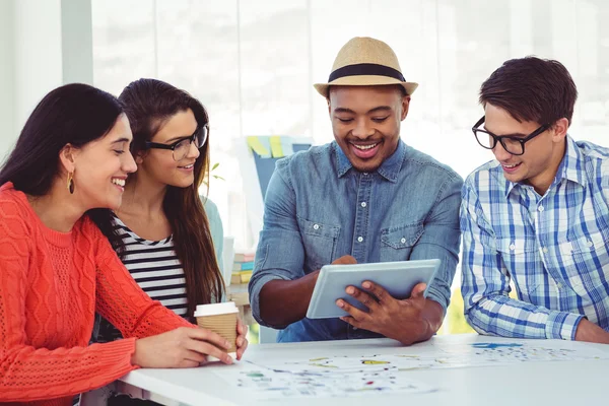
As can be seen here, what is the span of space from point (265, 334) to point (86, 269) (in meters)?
1.98

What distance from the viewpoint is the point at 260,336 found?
3.91 m

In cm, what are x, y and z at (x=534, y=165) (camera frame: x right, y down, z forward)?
(71, -11, 241)

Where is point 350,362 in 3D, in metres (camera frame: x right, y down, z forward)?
(0.11, 0.38, 1.83)

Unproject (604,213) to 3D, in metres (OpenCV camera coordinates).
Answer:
(0.92, 0.03, 2.38)

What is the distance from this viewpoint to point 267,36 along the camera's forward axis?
5.27 meters

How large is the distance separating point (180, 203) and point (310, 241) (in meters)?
0.47

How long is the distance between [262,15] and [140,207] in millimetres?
3080

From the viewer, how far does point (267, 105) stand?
208 inches

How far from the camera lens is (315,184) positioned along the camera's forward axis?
109 inches

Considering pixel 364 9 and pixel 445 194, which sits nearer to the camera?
pixel 445 194

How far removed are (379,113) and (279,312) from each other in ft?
2.47

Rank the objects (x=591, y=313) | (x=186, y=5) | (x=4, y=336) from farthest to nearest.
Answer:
(x=186, y=5)
(x=591, y=313)
(x=4, y=336)

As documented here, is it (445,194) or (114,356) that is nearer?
(114,356)

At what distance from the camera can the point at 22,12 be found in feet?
14.1

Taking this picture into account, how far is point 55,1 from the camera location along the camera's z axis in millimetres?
4004

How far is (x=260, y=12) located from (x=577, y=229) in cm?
337

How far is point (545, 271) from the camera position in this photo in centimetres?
243

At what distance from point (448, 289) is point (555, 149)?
56 centimetres

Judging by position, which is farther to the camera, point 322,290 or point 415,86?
point 415,86

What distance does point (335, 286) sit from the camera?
1974 millimetres

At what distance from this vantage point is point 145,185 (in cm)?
250

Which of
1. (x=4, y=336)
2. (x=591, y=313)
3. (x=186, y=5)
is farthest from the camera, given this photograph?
(x=186, y=5)
